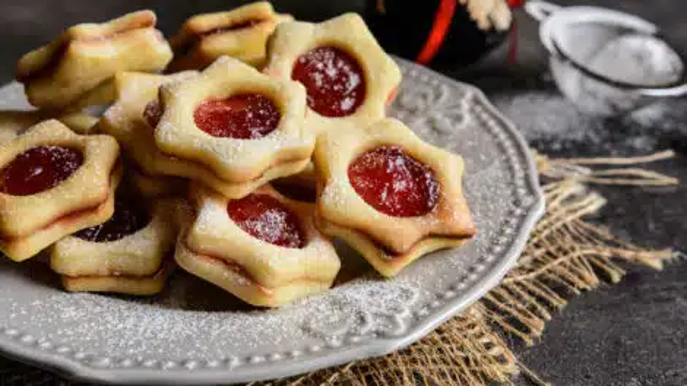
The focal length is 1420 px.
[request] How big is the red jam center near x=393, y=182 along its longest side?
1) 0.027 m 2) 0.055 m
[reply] 1
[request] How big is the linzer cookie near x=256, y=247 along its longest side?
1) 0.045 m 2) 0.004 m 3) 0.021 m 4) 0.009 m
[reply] 1
